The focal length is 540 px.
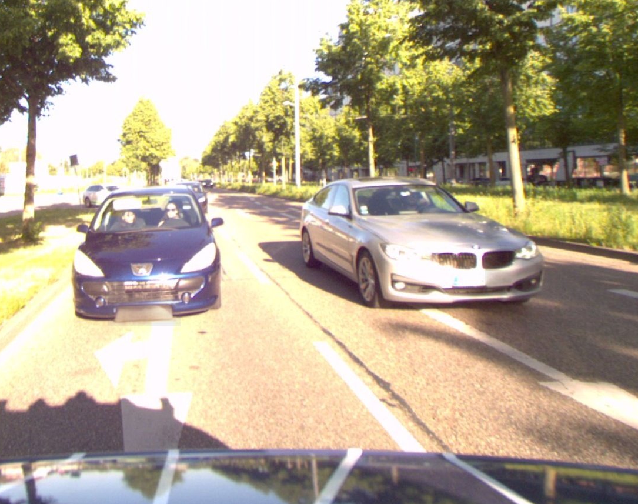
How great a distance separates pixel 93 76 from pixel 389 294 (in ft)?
36.9

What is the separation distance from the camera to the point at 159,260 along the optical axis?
5638 millimetres

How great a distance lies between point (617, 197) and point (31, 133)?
911 inches

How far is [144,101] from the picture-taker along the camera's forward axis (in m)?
49.2

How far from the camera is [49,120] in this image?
477 inches

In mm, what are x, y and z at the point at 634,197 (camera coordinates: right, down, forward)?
(11968, -2404, 25614)

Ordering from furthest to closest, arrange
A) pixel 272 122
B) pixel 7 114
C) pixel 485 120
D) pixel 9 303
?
pixel 272 122, pixel 485 120, pixel 7 114, pixel 9 303

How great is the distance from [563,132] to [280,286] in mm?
45285

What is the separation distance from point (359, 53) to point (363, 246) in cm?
1731

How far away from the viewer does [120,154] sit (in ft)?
158

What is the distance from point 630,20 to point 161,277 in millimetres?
27745

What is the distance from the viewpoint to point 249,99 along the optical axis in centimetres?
6244

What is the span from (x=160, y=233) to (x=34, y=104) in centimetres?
743

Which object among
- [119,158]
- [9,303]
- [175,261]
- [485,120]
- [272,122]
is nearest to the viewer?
[175,261]

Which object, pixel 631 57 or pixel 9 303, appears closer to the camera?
pixel 9 303

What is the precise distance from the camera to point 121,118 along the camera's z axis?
157 feet

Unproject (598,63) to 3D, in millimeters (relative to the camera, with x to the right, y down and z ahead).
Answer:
(11361, -8216, 26114)

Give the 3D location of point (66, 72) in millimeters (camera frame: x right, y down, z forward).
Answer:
(-6119, -4338, 11615)

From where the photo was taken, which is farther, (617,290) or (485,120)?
(485,120)

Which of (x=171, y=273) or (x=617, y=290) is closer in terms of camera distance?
(x=171, y=273)

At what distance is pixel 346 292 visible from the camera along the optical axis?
820cm

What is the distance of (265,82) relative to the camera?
51908 millimetres

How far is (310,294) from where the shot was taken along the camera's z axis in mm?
7932
